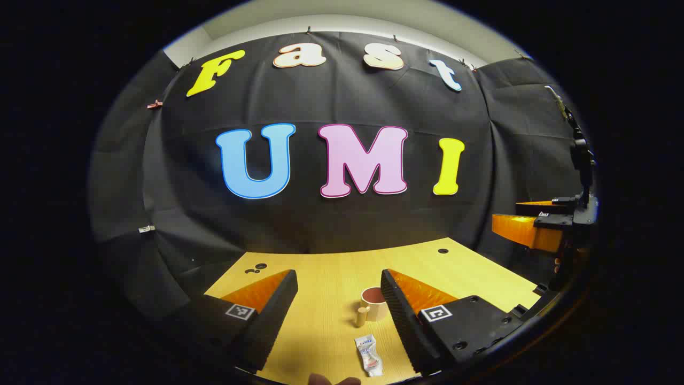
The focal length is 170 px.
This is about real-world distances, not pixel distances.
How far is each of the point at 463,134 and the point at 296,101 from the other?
0.793 metres

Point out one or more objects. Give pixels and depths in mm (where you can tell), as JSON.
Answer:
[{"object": "small toothpaste tube", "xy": [369, 355]}, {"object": "pink cup", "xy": [373, 302]}, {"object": "wooden desktop", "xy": [326, 315], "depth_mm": 363}]

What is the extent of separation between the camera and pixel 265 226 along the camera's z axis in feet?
2.189

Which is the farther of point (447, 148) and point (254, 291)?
point (447, 148)

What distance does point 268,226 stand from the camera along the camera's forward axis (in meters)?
0.670

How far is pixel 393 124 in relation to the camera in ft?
1.993

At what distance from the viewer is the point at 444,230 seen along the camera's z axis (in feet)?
2.557

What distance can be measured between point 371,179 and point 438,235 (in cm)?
51.7

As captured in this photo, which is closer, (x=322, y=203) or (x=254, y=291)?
(x=254, y=291)

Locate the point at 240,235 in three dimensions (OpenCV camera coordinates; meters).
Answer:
(-0.446, 0.194, 0.650)

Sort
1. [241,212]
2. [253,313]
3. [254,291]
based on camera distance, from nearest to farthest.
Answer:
[253,313]
[254,291]
[241,212]

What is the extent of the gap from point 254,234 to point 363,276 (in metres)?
0.497

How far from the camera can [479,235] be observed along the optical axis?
2.548 feet

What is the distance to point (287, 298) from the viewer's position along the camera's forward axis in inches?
4.21

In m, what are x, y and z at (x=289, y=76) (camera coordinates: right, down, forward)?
(-0.204, -0.550, 0.504)

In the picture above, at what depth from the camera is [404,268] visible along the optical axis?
0.590 m

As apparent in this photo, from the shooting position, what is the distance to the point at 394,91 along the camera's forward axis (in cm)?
57.0

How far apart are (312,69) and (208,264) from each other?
43.35 inches
